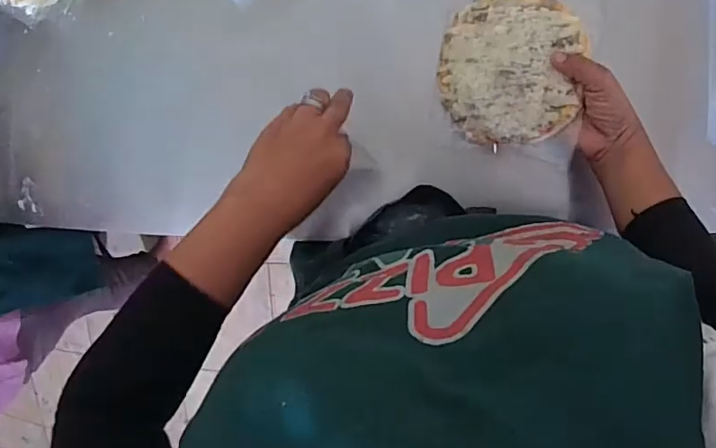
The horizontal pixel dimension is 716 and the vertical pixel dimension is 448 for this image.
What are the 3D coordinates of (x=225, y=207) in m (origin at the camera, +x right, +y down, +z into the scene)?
(-0.095, -0.010, 0.390)

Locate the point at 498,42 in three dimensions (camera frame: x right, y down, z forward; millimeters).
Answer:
(129, -168, 481)

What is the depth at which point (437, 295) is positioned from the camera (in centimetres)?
25.2

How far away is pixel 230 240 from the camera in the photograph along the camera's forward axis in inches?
15.27

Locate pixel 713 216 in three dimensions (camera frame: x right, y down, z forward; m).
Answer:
(0.386, 0.003, 0.515)

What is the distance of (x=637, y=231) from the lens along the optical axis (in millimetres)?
419

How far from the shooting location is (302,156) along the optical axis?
0.39 m

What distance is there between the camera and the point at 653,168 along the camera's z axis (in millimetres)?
429

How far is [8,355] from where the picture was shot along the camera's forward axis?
2.291 feet

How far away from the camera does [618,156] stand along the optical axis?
444mm

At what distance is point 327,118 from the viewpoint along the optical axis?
0.42m

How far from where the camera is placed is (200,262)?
38.4 centimetres
